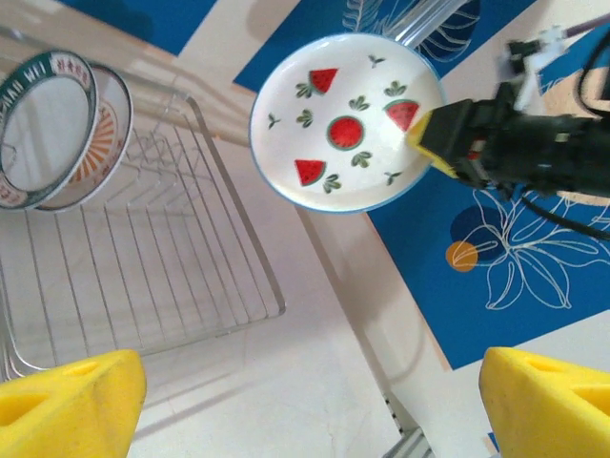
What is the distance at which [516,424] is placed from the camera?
0.079m

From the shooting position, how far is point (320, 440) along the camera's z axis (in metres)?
0.570

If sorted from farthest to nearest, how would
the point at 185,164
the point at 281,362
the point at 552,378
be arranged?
the point at 185,164, the point at 281,362, the point at 552,378

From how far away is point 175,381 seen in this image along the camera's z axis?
0.457m

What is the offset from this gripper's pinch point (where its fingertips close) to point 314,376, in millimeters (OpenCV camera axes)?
(13, 216, 542)

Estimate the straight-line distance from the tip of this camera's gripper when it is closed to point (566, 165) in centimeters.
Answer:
27.1

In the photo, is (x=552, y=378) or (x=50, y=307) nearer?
(x=552, y=378)

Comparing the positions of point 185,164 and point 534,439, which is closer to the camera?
point 534,439

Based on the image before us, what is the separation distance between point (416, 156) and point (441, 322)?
50.4cm

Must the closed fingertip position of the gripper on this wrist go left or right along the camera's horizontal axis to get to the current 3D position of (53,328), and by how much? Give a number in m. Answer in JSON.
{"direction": "left", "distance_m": 0.268}

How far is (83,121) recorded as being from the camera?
15.17 inches

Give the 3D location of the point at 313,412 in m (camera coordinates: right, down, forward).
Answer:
(0.012, 0.291, 0.590)

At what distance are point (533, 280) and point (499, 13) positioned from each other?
1.681ft

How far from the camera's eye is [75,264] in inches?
17.30

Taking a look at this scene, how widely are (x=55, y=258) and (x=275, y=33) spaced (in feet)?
1.700

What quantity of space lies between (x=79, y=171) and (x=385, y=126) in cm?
33.1

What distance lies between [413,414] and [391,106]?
67.5 centimetres

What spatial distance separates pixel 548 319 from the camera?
65.8cm

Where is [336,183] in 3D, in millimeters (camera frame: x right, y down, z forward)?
(32, -46, 387)

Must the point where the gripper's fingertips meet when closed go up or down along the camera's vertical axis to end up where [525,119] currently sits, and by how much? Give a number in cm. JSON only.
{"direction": "up", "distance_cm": 12.1}

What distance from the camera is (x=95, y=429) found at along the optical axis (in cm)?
7.5

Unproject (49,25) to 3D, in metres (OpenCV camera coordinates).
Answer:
(-0.351, -0.278, 0.508)

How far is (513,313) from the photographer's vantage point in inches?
27.17

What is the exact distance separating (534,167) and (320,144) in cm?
20.1

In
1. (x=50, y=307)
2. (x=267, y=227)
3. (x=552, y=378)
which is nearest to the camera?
(x=552, y=378)

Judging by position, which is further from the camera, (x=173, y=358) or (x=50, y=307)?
(x=173, y=358)

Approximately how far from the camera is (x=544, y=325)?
2.168 ft
